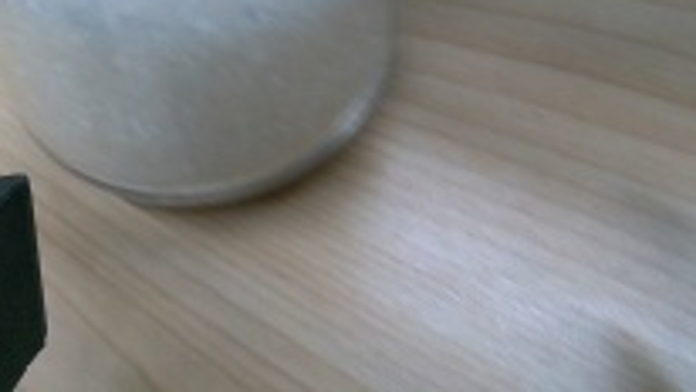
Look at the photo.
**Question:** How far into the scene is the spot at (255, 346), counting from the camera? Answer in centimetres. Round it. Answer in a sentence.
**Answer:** The depth is 14 cm.

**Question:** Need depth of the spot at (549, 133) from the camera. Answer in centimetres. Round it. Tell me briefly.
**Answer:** Estimated at 16 cm.

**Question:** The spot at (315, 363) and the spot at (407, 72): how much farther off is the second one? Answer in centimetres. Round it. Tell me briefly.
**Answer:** 3 cm.

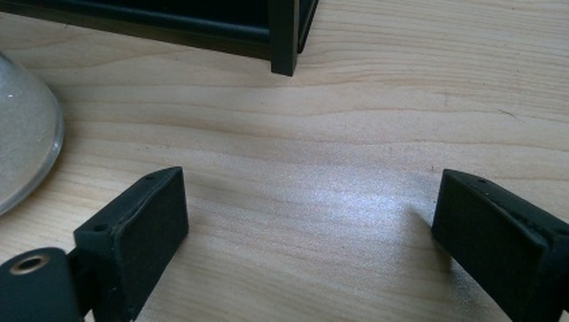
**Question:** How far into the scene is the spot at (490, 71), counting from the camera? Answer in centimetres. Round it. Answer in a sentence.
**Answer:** The depth is 17 cm.

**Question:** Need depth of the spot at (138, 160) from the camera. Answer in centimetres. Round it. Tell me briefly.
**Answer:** Estimated at 15 cm.

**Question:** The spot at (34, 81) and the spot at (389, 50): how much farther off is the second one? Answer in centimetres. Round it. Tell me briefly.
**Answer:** 3 cm.

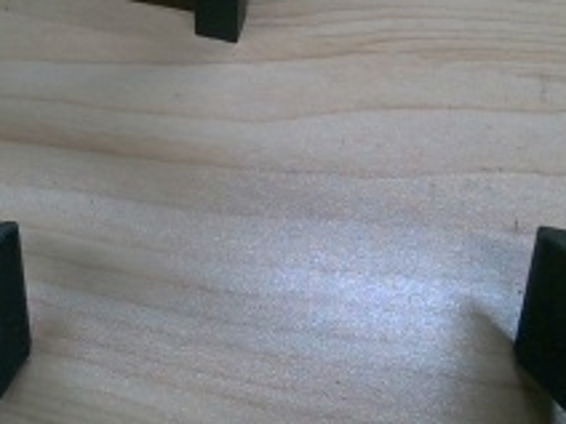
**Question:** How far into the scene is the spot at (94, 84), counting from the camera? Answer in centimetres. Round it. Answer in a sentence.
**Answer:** The depth is 16 cm.

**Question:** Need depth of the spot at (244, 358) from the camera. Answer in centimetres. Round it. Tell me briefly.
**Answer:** Estimated at 13 cm.

